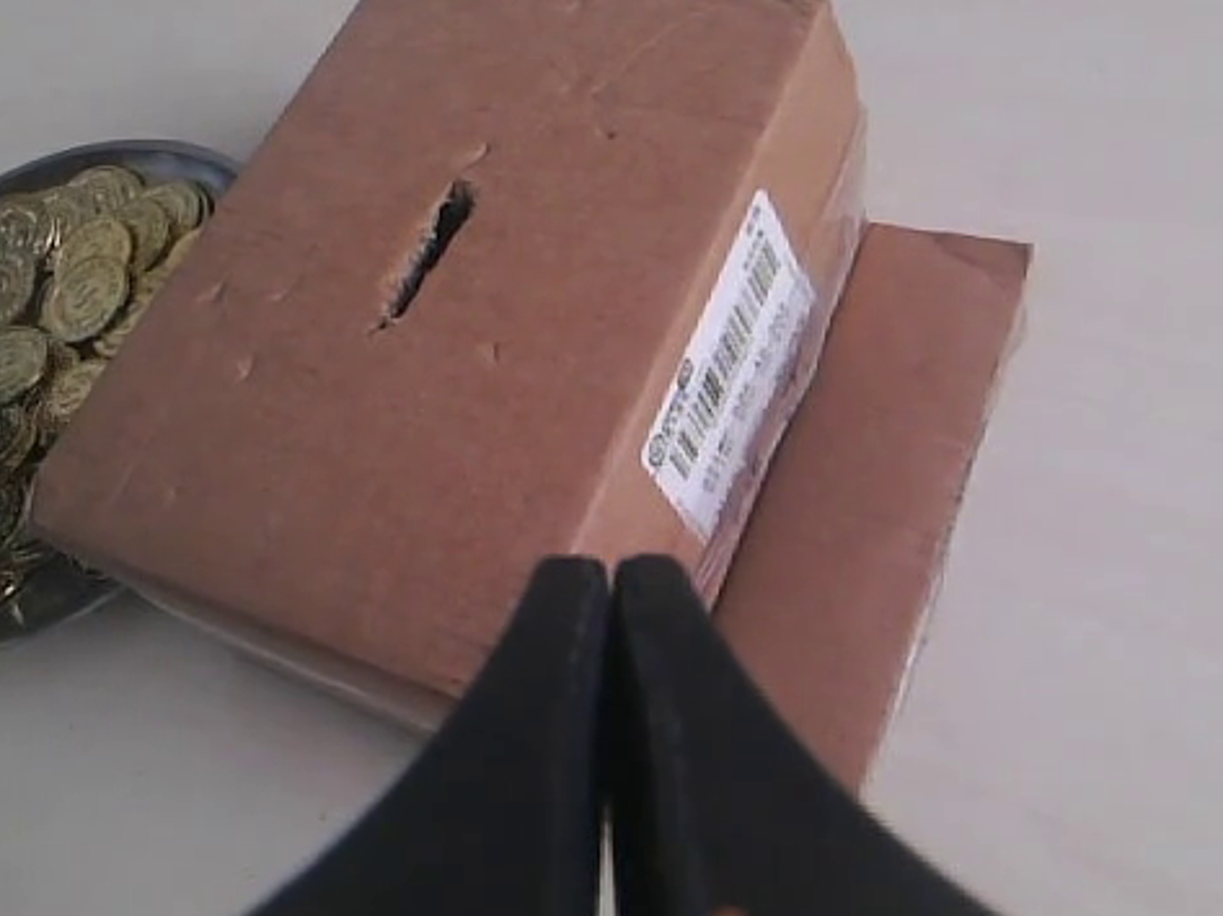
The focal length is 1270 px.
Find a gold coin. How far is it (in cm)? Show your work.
Position in the image: (86, 293)
Opposite edges: (49, 331), (117, 264)
Size in pixels = √((117 − 49)² + (331 − 264)²) = 95 px
Actual size ≈ 3.4 cm
Depth = focal length × actual size ÷ size in pixels = 1270 × 3.4 ÷ 95 = 45.5 cm
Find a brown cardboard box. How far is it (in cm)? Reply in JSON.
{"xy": [546, 205], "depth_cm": 30.4}
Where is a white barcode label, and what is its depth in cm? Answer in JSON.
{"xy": [753, 319], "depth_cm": 30.8}
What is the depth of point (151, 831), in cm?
35.8
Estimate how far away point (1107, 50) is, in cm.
42.4
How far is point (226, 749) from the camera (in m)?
0.365
